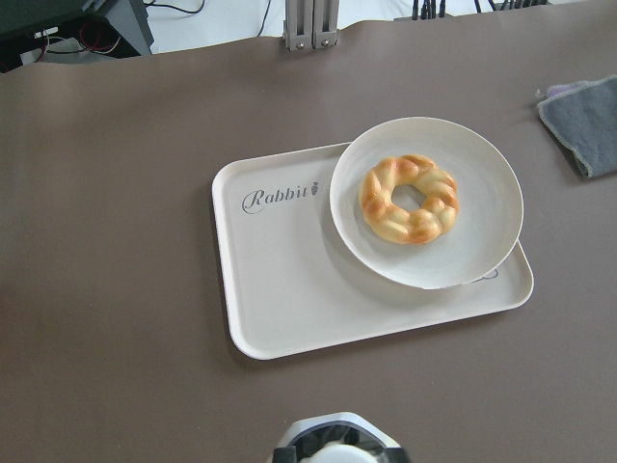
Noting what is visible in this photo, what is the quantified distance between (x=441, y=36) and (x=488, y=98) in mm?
114

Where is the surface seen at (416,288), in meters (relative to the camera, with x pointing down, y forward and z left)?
(0.055, 0.454, -0.109)

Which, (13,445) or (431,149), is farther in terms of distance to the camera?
(431,149)

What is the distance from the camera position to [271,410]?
1.337 feet

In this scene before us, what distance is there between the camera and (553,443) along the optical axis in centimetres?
40.1

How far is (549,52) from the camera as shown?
1.935 ft

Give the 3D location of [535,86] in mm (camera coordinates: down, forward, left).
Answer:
(-187, 566, -287)

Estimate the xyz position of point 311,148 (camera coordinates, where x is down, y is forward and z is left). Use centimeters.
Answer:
(-10.0, 52.2, -0.3)

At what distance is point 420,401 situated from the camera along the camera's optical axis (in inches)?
16.26

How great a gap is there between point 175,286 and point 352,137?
262mm

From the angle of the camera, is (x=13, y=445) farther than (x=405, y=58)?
No

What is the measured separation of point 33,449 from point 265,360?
0.707ft

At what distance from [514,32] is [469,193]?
274 mm

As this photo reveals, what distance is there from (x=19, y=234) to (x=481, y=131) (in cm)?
53.1

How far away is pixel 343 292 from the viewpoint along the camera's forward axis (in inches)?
17.79

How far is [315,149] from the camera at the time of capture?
0.510 metres

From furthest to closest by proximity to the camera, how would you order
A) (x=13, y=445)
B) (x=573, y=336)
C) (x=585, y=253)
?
1. (x=585, y=253)
2. (x=573, y=336)
3. (x=13, y=445)

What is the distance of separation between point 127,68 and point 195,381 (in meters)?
0.395

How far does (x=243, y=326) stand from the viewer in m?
0.436

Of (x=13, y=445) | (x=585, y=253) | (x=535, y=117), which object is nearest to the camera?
(x=13, y=445)

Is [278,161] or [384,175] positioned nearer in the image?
[384,175]

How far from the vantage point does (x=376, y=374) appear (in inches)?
16.61

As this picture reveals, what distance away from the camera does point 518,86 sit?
566 millimetres
